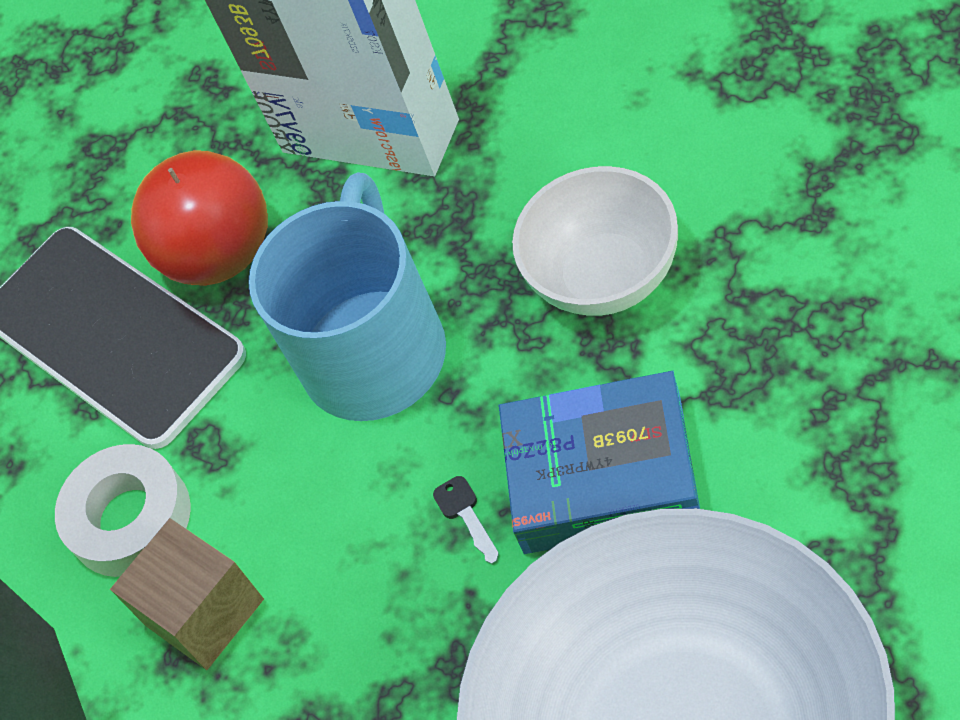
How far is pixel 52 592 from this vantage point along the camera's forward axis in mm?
905

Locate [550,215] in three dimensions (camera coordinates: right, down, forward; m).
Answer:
(0.036, -0.074, 0.930)

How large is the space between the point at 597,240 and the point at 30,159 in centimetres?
35.0

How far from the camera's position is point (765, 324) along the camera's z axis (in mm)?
893

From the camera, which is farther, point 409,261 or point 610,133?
point 610,133

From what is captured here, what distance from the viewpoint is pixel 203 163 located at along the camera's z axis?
0.94 meters

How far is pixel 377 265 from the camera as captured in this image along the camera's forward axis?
36.50 inches

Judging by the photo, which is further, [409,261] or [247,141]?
[247,141]

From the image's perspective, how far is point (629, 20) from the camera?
3.323ft

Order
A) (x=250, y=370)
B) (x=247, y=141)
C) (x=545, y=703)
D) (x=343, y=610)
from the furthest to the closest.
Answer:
1. (x=247, y=141)
2. (x=250, y=370)
3. (x=343, y=610)
4. (x=545, y=703)

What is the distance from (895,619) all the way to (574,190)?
27.4 centimetres

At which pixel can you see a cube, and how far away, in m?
(188, 593), 0.837 m

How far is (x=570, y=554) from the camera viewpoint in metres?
0.81

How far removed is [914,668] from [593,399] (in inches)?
7.57

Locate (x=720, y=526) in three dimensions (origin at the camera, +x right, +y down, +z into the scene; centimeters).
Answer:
(10.6, 7.4, 80.2)

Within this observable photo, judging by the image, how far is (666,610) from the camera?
0.82 meters

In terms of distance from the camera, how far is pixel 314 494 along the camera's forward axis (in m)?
0.90

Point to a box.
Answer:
(595, 457)

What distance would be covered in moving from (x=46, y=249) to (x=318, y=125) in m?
0.17
